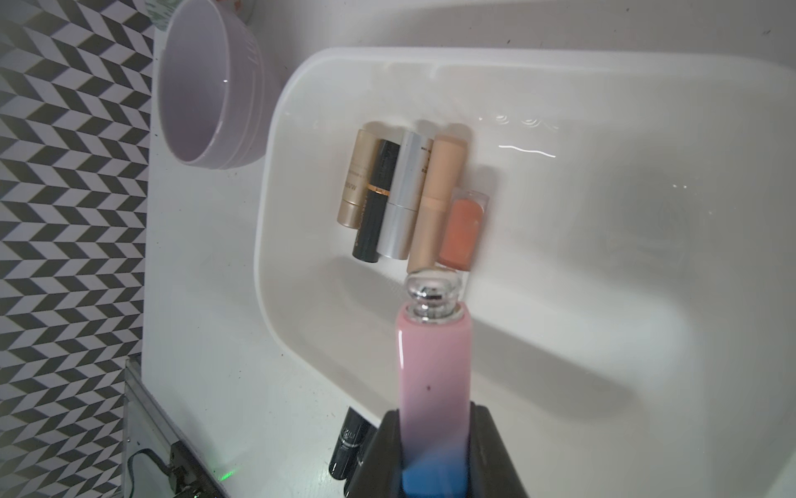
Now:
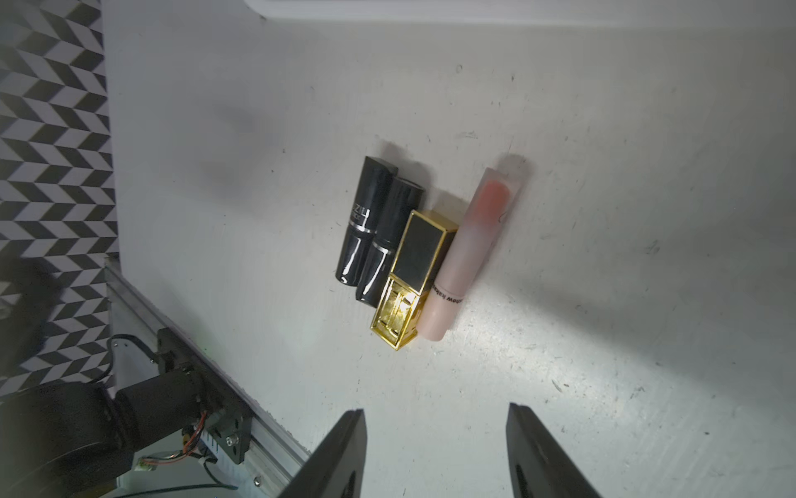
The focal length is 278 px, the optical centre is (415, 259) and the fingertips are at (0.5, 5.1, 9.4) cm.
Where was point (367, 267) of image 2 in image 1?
[351, 474]
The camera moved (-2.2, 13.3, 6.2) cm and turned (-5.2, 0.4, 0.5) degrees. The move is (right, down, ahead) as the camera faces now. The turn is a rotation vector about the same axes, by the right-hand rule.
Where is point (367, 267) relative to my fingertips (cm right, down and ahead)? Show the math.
Match in image 1: (351, 474)
Lens distortion: small, but non-square pixels can throw off triangulation
Depth ≈ 16.9 cm
Right of the camera = (x − centre x) × depth / focal length = (367 − 415) × 16.9 / 278 = -2.9 cm
Down from the camera = (y − centre y) × depth / focal length = (267 − 259) × 16.9 / 278 = 0.5 cm
Offset = (right, down, depth) − fingertips = (-2.9, 0.5, 16.9) − (0.5, 5.1, 9.4) = (-3.4, -4.6, 7.5) cm
Between the fingers? no
